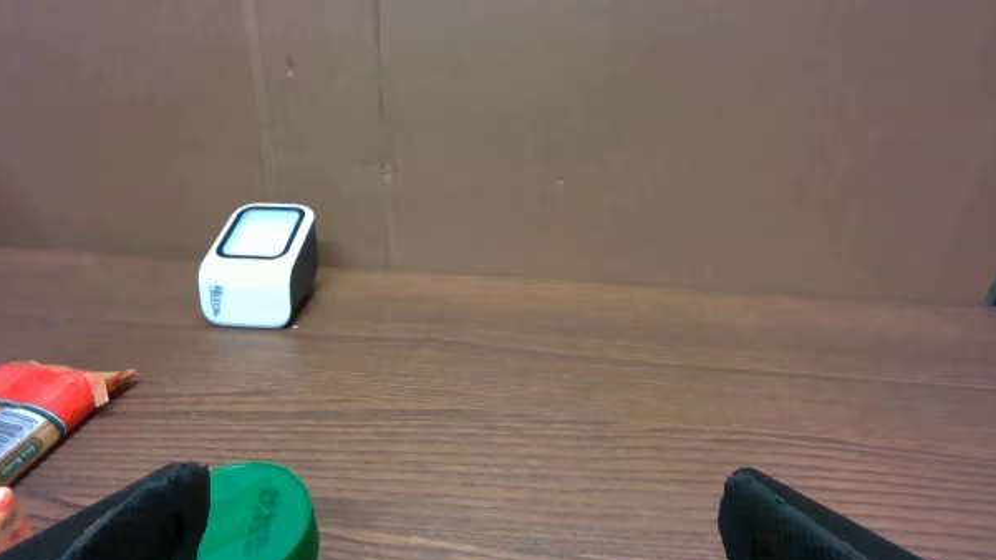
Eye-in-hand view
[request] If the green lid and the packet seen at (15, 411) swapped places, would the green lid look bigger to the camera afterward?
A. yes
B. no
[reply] B
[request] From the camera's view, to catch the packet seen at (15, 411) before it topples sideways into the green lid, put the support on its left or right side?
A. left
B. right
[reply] B
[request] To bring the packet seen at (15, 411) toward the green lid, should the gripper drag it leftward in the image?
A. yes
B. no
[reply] B
